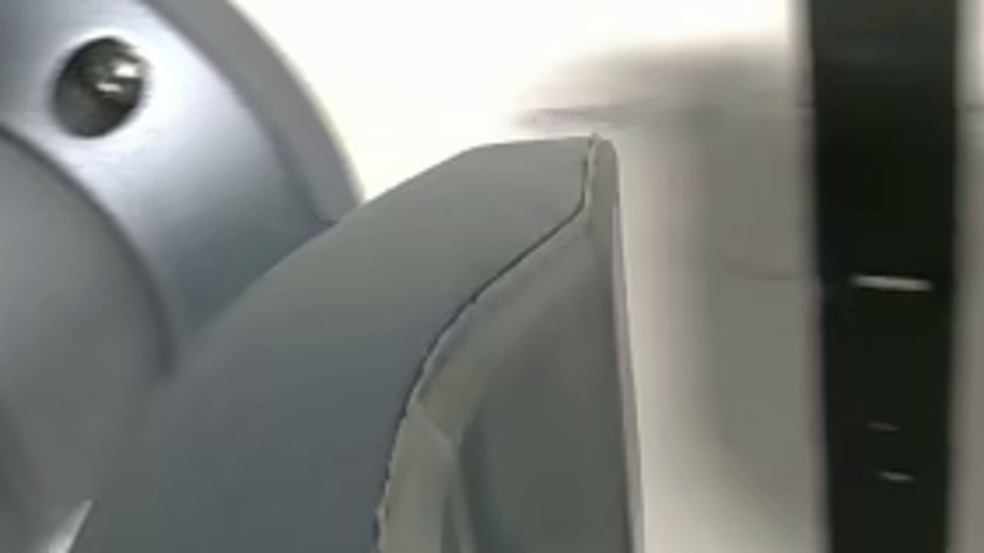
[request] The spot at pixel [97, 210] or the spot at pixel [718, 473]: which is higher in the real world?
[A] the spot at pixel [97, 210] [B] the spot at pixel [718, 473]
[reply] [A] the spot at pixel [97, 210]
